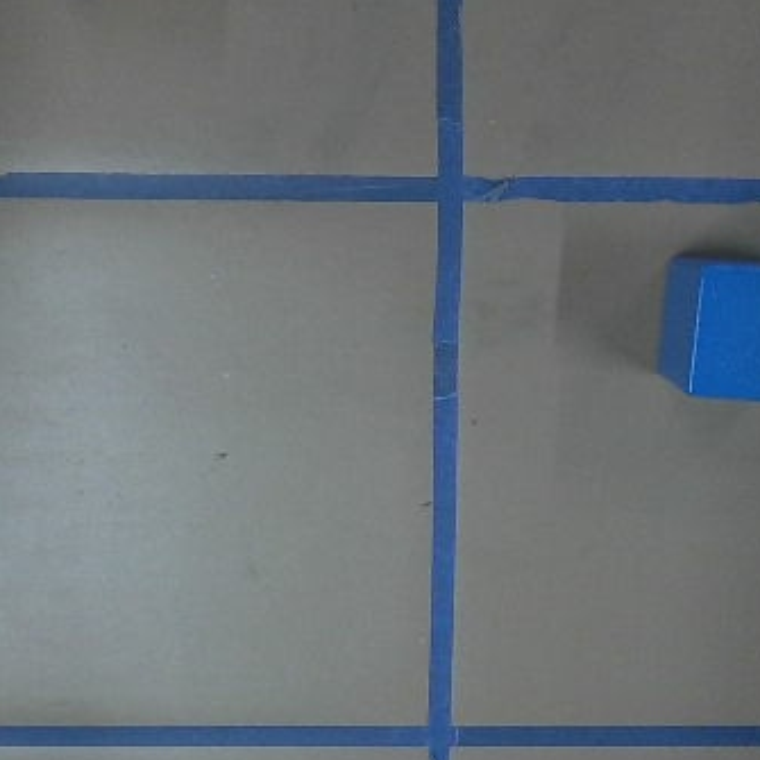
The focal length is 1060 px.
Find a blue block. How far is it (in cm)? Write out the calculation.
Location: (749, 325)
Edges: (738, 399), (753, 262)
Size in pixels = √((753 - 738)² + (399 - 262)²) = 138 px
True size ≈ 5.1 cm
Depth = focal length × true size / size in pixels = 1060 × 5.1 / 138 = 39.2 cm
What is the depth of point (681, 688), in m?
0.474
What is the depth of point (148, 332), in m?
0.433
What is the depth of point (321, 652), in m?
0.466
